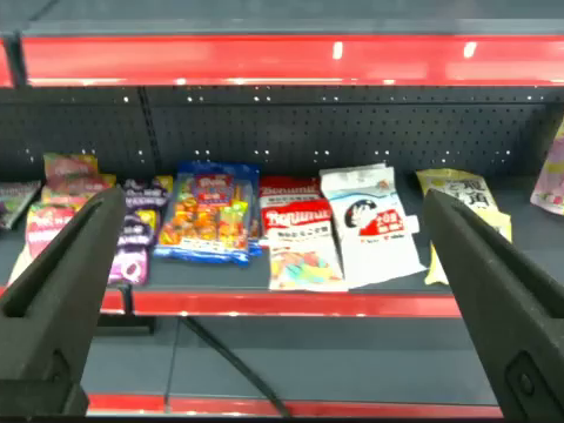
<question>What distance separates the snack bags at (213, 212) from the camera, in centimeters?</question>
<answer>68.2 cm</answer>
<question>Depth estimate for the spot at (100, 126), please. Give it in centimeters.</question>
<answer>71.6 cm</answer>
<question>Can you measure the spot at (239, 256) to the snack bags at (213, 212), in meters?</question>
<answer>0.104 m</answer>
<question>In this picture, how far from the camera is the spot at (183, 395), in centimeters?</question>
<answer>86.2 cm</answer>
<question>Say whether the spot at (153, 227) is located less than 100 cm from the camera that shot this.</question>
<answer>yes</answer>
